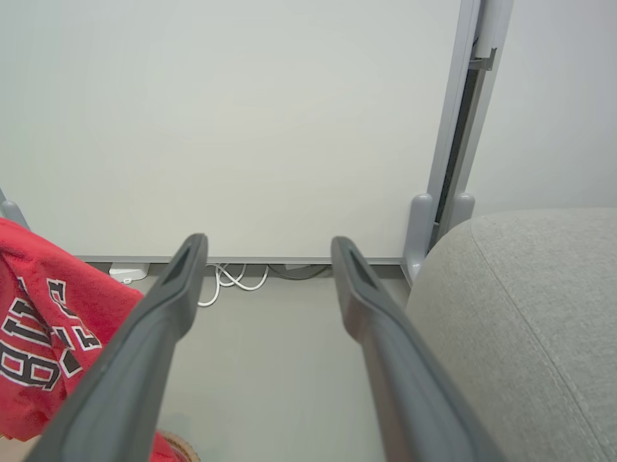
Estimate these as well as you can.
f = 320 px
So how far away from us is the seat at (557, 321) in this picture?
~0.25 metres

So how far away from us is the surface at (427, 49) in this picture?
~0.53 metres

So how far away from us is the surface at (309, 354) in this picture?
~0.63 metres

